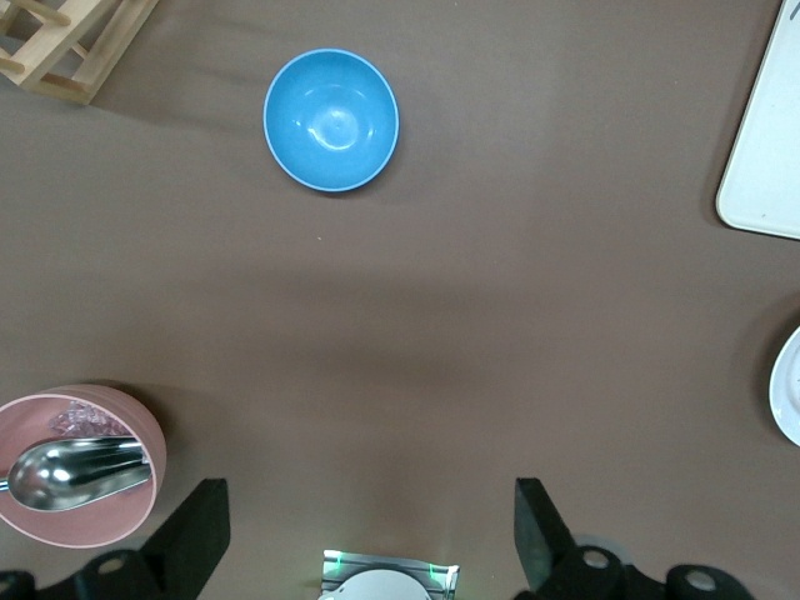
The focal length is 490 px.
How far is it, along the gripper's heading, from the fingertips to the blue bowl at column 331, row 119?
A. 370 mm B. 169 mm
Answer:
A
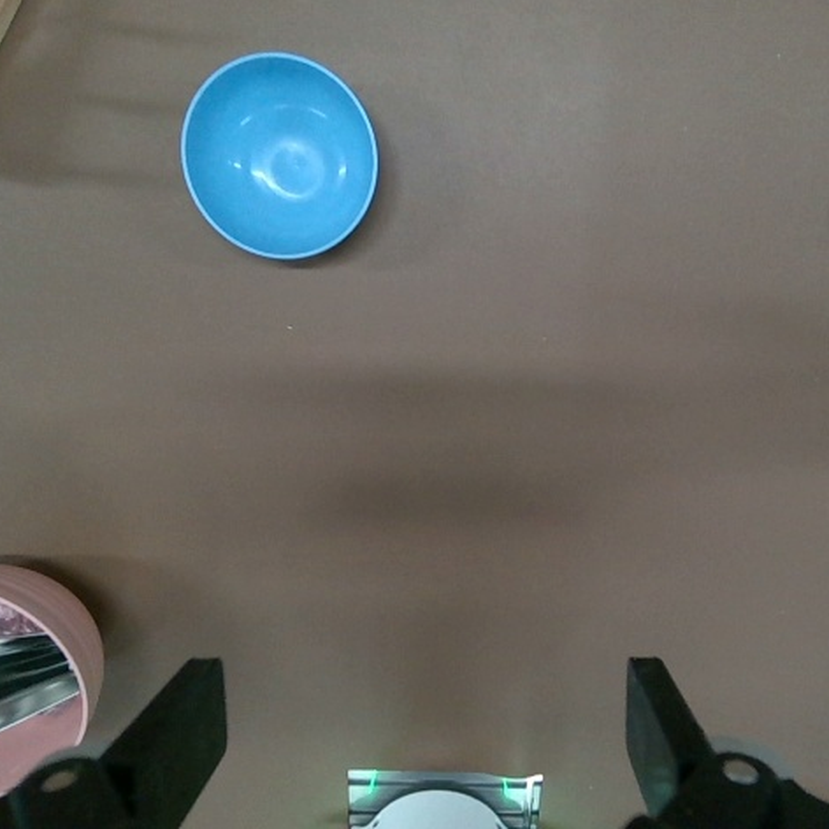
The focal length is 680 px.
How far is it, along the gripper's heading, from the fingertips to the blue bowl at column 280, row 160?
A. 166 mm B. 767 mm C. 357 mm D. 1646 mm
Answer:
C
